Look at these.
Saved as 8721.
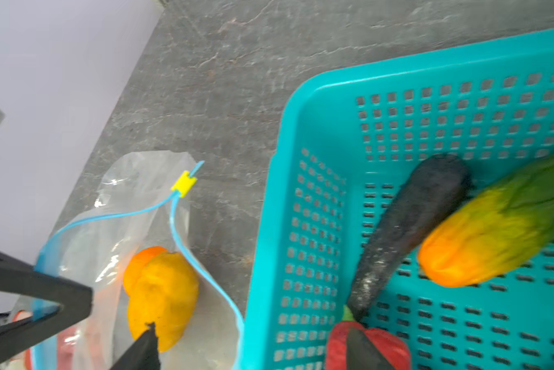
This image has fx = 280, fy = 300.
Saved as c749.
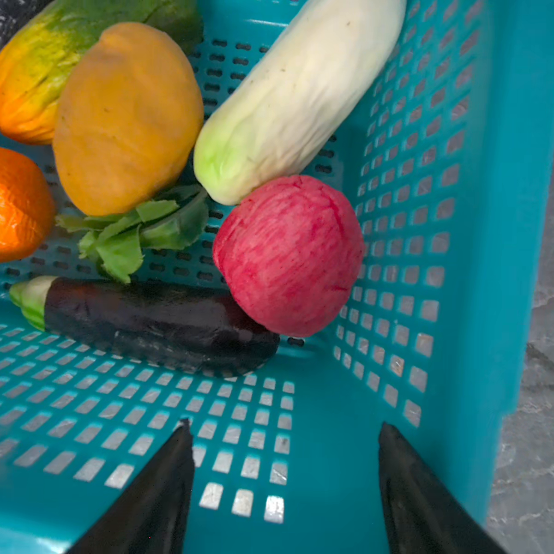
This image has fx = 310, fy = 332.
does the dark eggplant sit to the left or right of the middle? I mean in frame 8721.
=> right
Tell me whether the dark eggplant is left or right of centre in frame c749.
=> left
